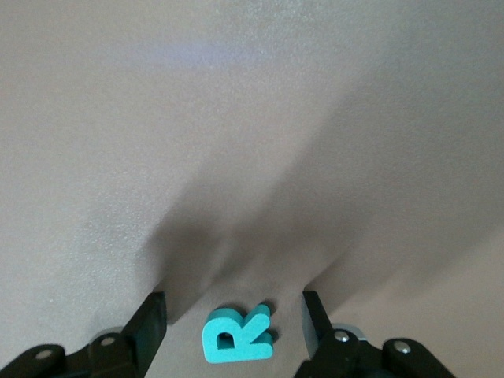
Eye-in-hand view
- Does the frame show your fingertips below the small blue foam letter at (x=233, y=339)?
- No.
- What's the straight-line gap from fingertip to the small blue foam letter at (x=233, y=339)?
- Close to 1.9 centimetres.
